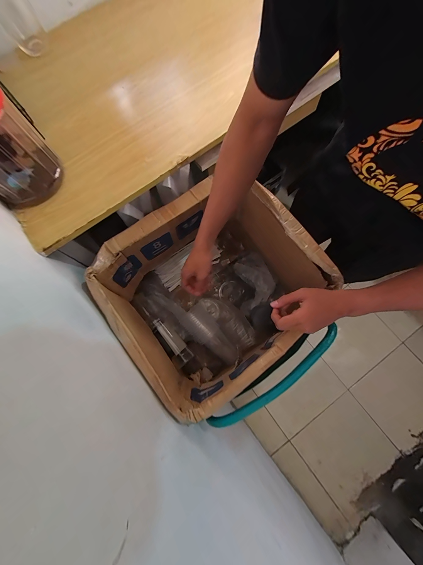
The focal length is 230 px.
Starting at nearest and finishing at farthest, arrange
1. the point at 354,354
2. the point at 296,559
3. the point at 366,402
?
the point at 296,559, the point at 366,402, the point at 354,354

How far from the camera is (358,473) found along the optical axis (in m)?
1.07

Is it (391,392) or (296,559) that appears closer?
(296,559)

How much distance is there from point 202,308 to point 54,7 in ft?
3.00

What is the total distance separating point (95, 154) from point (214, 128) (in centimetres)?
26.4

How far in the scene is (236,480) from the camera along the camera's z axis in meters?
1.10

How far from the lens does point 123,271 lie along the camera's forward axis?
0.58 m

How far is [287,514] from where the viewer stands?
39.01 inches

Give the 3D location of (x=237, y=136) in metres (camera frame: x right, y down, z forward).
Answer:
(0.042, -0.235, 0.366)

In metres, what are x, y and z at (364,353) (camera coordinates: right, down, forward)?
(0.852, 0.393, 1.263)

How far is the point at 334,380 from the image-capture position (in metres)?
1.24

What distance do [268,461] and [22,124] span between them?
4.969 feet

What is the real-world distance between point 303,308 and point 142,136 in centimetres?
50.0

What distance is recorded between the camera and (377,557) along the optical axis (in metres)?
0.91

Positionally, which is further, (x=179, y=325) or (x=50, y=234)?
(x=179, y=325)

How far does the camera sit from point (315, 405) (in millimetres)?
1182

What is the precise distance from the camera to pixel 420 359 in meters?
1.18

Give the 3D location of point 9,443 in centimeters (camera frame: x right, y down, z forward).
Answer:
(-26.5, 21.1, 29.8)

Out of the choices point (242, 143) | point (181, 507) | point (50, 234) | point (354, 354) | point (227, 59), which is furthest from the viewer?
point (354, 354)

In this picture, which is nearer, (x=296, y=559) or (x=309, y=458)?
(x=296, y=559)

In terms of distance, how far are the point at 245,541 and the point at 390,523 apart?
66.8cm

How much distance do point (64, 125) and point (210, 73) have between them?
0.36m

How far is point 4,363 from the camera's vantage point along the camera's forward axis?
31.5 cm
